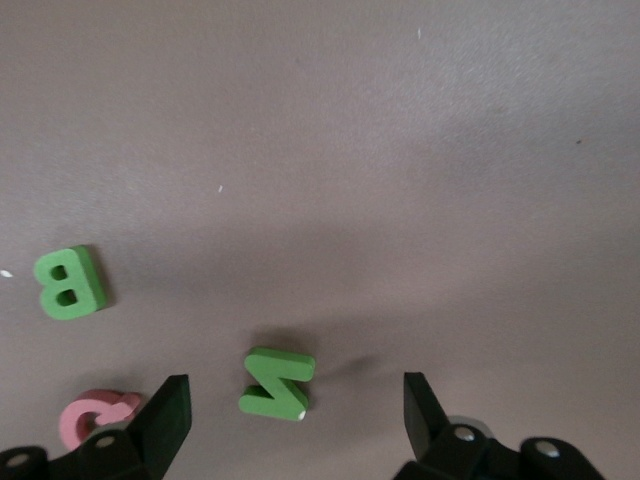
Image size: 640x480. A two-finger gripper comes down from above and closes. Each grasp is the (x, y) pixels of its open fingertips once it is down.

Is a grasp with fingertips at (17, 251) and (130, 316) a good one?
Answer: Yes

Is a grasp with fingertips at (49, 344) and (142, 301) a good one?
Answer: No

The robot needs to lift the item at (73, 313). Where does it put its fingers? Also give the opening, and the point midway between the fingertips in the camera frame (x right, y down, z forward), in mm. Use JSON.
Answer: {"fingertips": [[25, 295], [118, 268]], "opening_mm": 47, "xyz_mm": [-115, 19, 177]}

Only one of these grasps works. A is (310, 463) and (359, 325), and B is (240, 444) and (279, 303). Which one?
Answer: B

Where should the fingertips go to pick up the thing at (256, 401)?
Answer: [[223, 371], [335, 389]]

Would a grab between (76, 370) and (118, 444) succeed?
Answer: Yes

